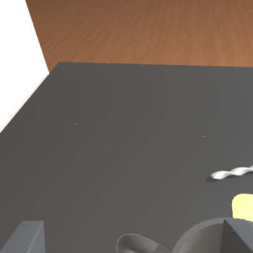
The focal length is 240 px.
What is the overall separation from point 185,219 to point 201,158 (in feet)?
0.26

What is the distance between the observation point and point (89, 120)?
0.34 metres

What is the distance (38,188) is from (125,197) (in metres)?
0.10

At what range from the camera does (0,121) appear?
38.8 cm

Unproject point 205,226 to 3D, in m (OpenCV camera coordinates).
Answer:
(0.041, 0.052, 0.125)

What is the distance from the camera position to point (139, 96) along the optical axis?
376 mm

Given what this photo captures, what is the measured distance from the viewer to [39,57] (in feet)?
1.59

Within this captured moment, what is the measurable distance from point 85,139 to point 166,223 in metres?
0.15

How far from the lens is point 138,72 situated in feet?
1.41

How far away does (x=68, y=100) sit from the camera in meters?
0.38

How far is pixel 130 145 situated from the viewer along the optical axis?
11.82 inches

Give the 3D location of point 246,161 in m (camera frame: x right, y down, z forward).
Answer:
(0.131, 0.039, 0.271)

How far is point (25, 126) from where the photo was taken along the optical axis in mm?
341

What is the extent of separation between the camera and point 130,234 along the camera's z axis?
0.462 feet

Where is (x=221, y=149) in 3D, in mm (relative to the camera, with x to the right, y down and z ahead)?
(110, 27, 286)
